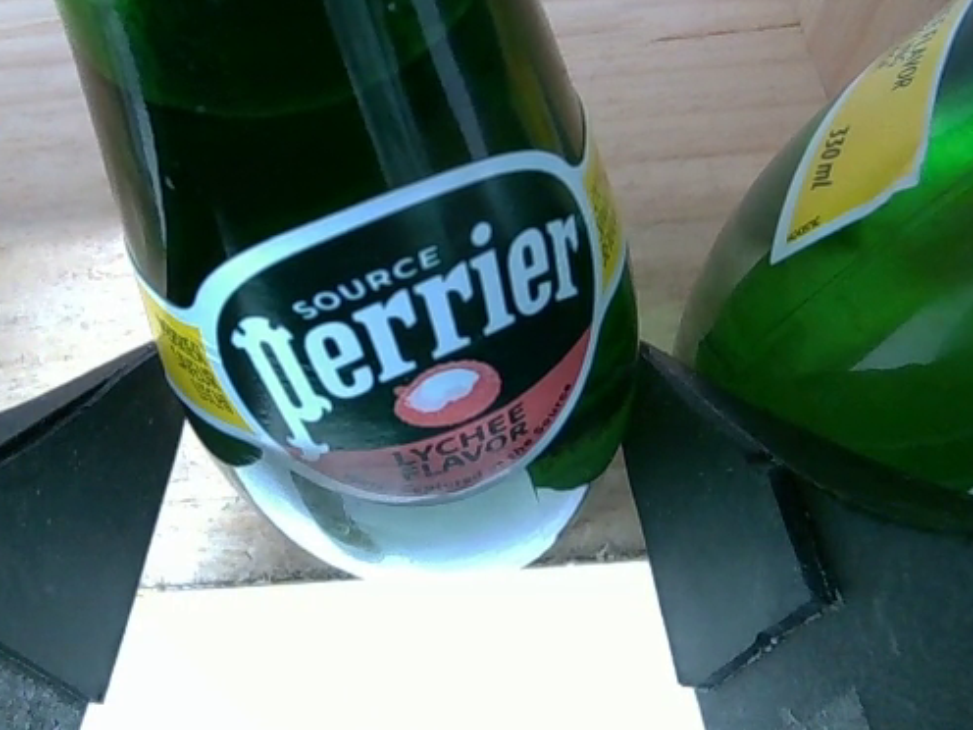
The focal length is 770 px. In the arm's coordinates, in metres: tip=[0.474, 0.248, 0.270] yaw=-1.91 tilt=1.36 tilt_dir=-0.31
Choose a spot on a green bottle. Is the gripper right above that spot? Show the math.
Green bottle: at (866, 297)
Where the gripper would land: (429, 424)
Error right in the picture ≈ 0.065 m
Error up in the picture ≈ -0.014 m (measured parallel to the ground, though from here the point appears above the landing spot)
Picture right, in the arm's axes = (cos(yaw), sin(yaw)) = (cos(-1.91), sin(-1.91)) = (-0.333, -0.943)
Picture up, in the arm's axes = (-sin(yaw), cos(yaw)) = (0.943, -0.333)
Move = error right × picture right + error up × picture up = 0.065 × (-0.333, -0.943) + (-0.014) × (0.943, -0.333) = (-0.035, -0.057) m
Target = tip + move = (0.474, 0.248) + (-0.035, -0.057) = (0.439, 0.191) m
Length of the move = √((-0.035)² + (-0.057)²) = 0.067 m
Lined up (within 0.02 m)? 0.067 ≥ 0.02, so no
